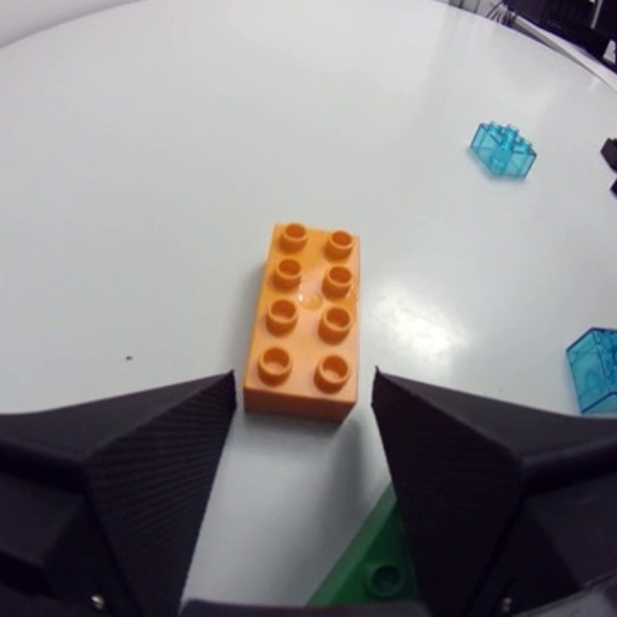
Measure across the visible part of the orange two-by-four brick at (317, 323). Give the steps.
Actual size ≈ 3.1 cm
Edges: (255, 315), (359, 329)
Size in pixels = √((359 - 255)² + (329 - 315)²) = 105 px
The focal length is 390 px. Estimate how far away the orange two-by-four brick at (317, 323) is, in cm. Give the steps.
Depth = focal length · actual size / size in pixels = 390 · 3.1 / 105 = 11.5 cm
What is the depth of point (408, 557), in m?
0.08
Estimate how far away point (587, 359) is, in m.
0.13
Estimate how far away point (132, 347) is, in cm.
12.2
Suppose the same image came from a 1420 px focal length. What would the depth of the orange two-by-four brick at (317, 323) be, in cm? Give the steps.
Depth = focal length · actual size / size in pixels = 1420 · 3.1 / 105 = 41.9 cm
